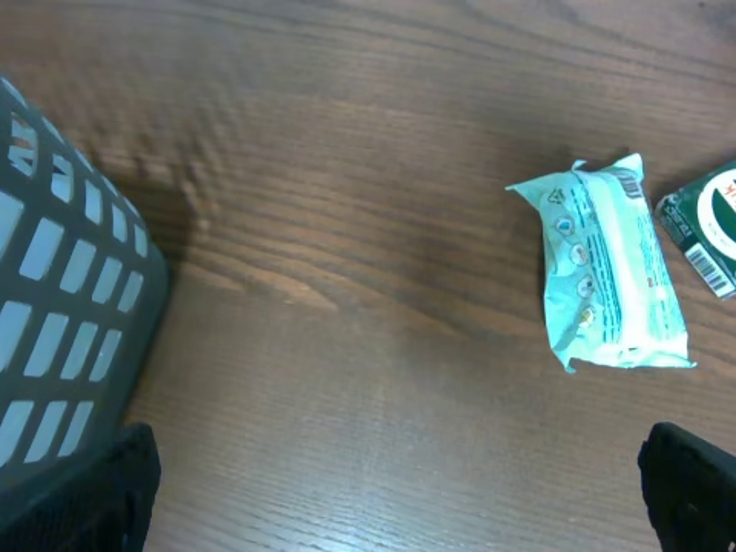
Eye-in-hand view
In terms of distance to the camera, between the point at (203, 29) and the point at (224, 315) the larger belongs to the point at (203, 29).
In camera coordinates, the point at (580, 157) has a depth of 306 mm.
Between the point at (701, 488) and the point at (657, 59), the one lying at greater depth is the point at (657, 59).
Measured from the camera, the point at (381, 436) is 277 mm away.
The camera sees the point at (259, 502) at a depth of 276 mm.
